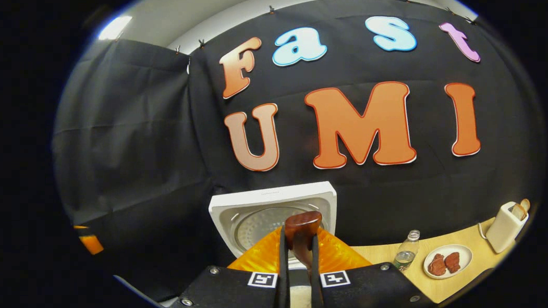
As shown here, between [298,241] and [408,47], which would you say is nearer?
[298,241]

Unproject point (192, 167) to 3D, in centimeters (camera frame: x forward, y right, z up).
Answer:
(83.0, -44.3, -8.2)

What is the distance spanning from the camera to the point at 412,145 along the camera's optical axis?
1.359 feet

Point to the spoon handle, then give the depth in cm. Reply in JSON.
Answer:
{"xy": [303, 222], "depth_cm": 11.3}

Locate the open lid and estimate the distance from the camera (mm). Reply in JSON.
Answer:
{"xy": [253, 206], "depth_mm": 279}

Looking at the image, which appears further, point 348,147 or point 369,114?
point 348,147

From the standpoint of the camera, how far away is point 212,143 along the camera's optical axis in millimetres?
879

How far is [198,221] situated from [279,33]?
3.631 ft

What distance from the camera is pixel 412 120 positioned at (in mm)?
400

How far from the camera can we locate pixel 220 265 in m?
0.74

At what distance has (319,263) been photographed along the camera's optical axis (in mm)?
79

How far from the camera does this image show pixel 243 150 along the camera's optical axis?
77.3 cm

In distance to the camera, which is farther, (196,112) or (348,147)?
(196,112)

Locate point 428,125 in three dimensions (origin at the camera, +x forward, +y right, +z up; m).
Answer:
(0.369, 0.504, 0.107)

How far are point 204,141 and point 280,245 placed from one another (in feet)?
2.96

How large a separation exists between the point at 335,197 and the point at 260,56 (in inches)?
28.28

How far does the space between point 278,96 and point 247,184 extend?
0.49 meters

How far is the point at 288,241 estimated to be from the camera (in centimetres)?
11.5

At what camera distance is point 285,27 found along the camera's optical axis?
55.6 centimetres

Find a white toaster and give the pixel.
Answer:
[503, 226]

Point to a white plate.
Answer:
(461,254)

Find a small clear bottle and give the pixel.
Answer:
(406, 250)
